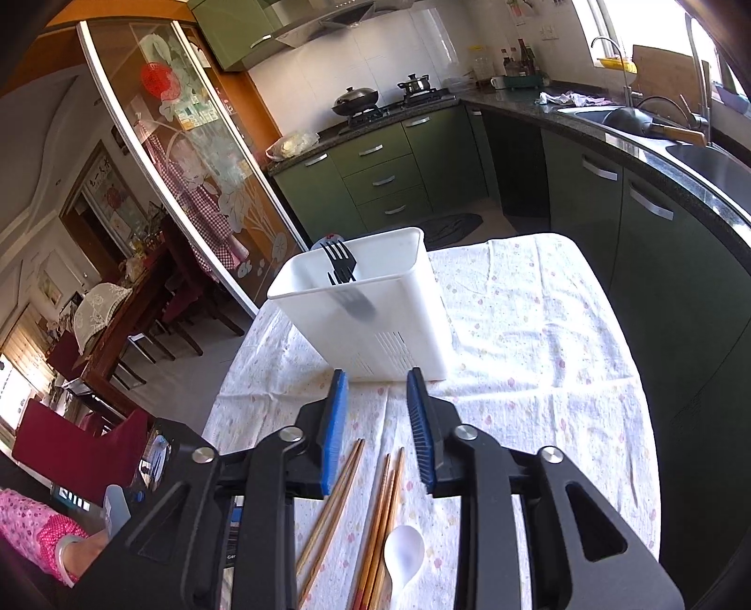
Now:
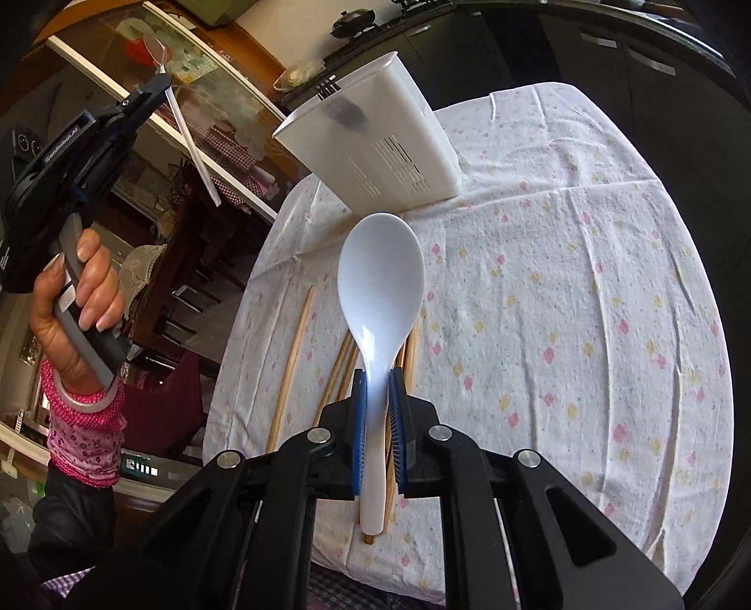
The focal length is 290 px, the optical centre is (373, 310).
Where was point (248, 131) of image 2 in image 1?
[231, 198]
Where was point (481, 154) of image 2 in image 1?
[474, 329]
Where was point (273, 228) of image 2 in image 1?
[246, 342]
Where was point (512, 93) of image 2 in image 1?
[511, 246]
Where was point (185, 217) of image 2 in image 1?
[154, 266]
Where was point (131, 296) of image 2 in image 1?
[88, 333]
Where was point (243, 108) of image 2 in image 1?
[232, 171]
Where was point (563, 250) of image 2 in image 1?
hidden
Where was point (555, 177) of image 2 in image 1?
[542, 372]
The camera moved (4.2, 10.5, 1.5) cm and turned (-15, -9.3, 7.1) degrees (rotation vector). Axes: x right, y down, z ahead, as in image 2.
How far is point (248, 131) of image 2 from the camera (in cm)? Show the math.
Match in image 1: (231, 198)
Lens distortion: too large to triangulate
Estimated depth: about 118.5 cm
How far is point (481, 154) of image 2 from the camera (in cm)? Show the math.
Match in image 1: (474, 329)
Lens distortion: too large to triangulate
Estimated depth: about 29.0 cm
